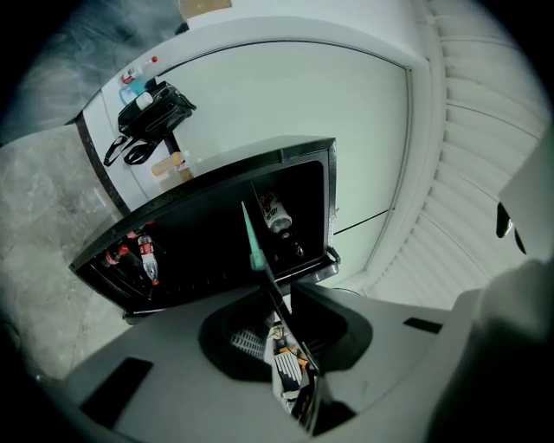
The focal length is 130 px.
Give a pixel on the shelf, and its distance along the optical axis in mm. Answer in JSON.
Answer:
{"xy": [208, 238], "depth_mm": 626}

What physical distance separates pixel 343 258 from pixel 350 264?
0.447 metres

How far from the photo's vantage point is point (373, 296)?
285.8cm

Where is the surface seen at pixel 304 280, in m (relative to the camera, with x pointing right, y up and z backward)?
(0.081, -0.195, -0.397)

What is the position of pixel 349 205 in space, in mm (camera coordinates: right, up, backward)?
(741, 159, -1281)

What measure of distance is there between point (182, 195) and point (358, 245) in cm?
226.0

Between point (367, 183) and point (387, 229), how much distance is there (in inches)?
48.66

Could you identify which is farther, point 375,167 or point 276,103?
point 375,167

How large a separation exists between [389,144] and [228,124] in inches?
57.52

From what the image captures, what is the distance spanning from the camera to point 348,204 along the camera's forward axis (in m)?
1.275

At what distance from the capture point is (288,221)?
441 millimetres

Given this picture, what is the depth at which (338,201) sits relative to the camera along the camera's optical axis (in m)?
1.206

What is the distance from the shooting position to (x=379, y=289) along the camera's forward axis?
106.38 inches

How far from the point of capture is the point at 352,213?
137.3 cm

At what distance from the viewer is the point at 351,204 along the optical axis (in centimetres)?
128.1

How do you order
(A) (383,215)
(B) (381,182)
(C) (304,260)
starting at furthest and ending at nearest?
(A) (383,215) > (B) (381,182) > (C) (304,260)

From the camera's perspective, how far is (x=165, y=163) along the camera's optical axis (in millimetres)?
516

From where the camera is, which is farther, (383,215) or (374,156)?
(383,215)
